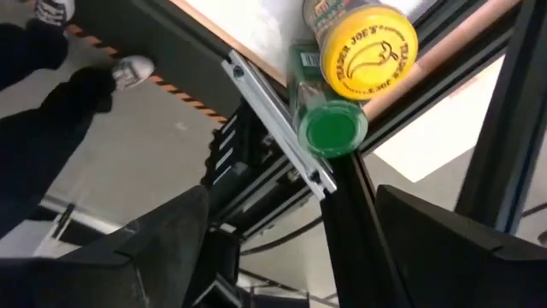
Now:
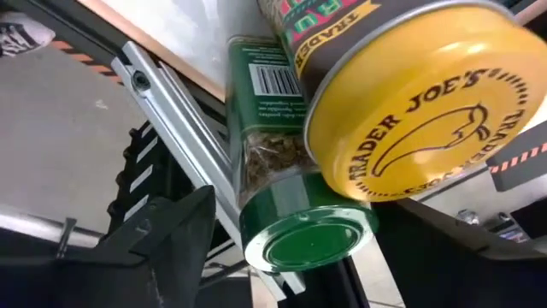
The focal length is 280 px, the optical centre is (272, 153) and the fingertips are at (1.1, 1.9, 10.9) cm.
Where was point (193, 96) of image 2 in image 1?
[267, 81]
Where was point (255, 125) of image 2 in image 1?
[302, 80]
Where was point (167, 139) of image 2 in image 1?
[254, 103]
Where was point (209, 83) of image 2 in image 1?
[277, 74]
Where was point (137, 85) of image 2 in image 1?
[235, 74]
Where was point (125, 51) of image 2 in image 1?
[229, 55]
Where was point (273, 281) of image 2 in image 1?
[317, 186]
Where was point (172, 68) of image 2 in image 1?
[255, 65]
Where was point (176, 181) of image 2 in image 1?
[251, 152]
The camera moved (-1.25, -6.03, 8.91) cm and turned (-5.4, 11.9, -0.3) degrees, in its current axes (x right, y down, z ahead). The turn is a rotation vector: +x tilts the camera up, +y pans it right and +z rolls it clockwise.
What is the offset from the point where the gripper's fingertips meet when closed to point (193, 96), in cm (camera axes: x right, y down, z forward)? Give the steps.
Same point in image 1: (267, 81)
Lens distortion: small
With the camera's turn undone = (267, 81) rotated by (5.4, -11.9, 0.3) degrees = (207, 49)
Shift in y = 49 - 96 = -47 px
Pixels from centre = 49 - 153 = -104 px
Depth = (focal length * move down - pixels from centre * move ahead) / shift = (280 * (-6.03) - (-104) * 8.91) / (-47) = (-1688.4 - (-926.64)) / (-47) = -761.76 / (-47) = 16.2 cm
Right of the camera = (x - centre x) * depth / focal length = (193 - 272) * 16.2 / 280 = -4.6 cm
Down from the camera = (y - centre y) * depth / focal length = (96 - 153) * 16.2 / 280 = -3.3 cm
From the fingertips = (right, down, depth) - fingertips = (-4.6, -3.3, 16.2) - (1.1, 1.9, 10.9) = (-5.7, -5.2, 5.3) cm
If I closed now, would that point be between the fingertips? no
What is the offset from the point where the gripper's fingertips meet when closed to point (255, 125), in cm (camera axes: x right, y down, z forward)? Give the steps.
Same point in image 1: (302, 80)
Lens distortion: small
With the camera's turn undone = (302, 80) rotated by (5.4, -11.9, 0.3) degrees = (244, 51)
Shift in y = 51 - 125 = -74 px
Pixels from centre = 51 - 153 = -102 px
Depth = (focal length * move down - pixels from centre * move ahead) / shift = (280 * (-6.03) - (-102) * 8.91) / (-74) = (-1688.4 - (-908.82)) / (-74) = -779.58 / (-74) = 10.5 cm
Right of the camera = (x - centre x) * depth / focal length = (255 - 272) * 10.5 / 280 = -0.6 cm
Down from the camera = (y - centre y) * depth / focal length = (125 - 153) * 10.5 / 280 = -1.1 cm
From the fingertips = (right, down, depth) - fingertips = (-0.6, -1.1, 10.5) - (1.1, 1.9, 10.9) = (-1.7, -3.0, -0.4) cm
If I closed now, would that point be between the fingertips? no
